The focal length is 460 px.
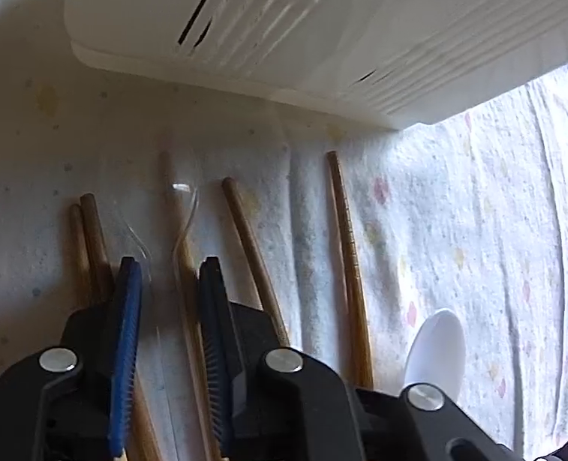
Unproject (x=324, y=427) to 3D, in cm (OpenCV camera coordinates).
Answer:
(0.8, 3.2, 7.0)

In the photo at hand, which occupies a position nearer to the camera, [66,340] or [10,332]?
[66,340]

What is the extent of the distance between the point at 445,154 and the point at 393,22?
0.103m

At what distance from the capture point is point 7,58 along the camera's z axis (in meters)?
0.112

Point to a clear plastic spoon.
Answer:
(185, 381)

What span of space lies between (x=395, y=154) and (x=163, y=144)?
0.296 ft

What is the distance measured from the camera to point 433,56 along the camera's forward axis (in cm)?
11.1

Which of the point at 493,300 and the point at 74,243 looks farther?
the point at 493,300

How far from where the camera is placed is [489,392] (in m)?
0.195

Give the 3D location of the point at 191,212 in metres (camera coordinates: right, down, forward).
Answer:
(-0.027, -0.005, 0.135)

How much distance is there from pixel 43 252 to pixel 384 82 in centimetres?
10.8

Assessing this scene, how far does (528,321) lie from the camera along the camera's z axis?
0.212 m

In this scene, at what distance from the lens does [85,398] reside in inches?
2.78

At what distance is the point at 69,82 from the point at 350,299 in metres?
0.115

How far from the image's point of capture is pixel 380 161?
0.170 metres

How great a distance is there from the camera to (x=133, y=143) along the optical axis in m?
0.128

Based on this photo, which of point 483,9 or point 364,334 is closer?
point 483,9

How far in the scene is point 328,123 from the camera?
160 millimetres
